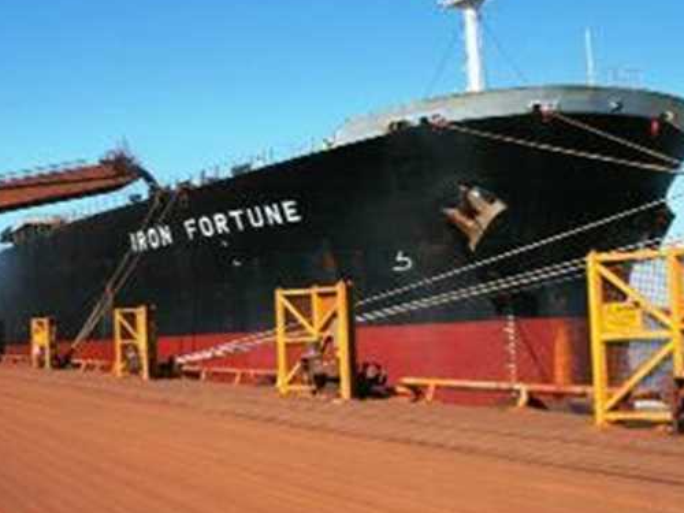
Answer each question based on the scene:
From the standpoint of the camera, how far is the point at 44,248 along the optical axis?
43022 mm

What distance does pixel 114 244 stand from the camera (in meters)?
35.1

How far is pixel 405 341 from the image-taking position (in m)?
23.2

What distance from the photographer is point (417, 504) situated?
8.87 meters

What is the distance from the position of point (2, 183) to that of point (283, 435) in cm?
3196

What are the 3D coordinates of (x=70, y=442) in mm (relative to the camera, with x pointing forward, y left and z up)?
(14245, 3158, -2163)

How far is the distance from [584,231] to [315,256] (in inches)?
224

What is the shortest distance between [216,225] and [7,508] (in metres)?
19.5

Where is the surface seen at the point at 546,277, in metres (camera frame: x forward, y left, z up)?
(22.09, -3.65, -0.36)

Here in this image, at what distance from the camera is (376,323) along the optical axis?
23.7 meters

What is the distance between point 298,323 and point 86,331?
1649 cm

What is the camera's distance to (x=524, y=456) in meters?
11.5

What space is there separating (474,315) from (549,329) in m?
1.37

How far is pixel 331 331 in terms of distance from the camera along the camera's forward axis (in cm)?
2007

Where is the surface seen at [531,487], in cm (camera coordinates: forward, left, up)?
(949, -145, -177)

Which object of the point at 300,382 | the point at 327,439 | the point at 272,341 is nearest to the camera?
the point at 327,439

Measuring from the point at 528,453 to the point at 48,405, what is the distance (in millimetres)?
11282

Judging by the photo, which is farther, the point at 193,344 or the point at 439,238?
the point at 193,344

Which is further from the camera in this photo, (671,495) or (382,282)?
(382,282)

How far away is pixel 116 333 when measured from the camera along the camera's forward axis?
30.1 m

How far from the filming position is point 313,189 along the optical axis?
25.2m

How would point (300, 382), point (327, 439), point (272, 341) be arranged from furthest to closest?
point (272, 341) → point (300, 382) → point (327, 439)

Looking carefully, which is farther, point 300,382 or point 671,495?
point 300,382
